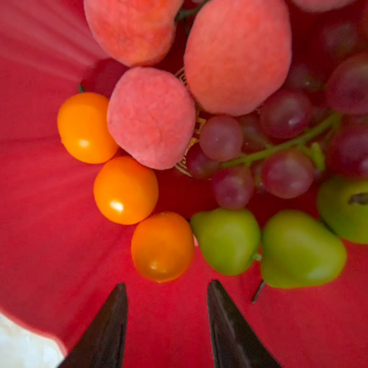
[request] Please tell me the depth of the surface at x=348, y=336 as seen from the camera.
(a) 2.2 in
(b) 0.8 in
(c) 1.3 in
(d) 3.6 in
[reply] d
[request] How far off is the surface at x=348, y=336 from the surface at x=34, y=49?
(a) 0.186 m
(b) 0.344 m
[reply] a
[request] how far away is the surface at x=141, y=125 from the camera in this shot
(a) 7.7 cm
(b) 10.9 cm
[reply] a
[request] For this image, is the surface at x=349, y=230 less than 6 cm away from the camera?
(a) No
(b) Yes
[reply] a
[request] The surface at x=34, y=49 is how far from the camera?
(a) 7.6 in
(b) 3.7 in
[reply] b
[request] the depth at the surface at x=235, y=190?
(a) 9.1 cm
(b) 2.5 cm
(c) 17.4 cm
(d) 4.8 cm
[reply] a
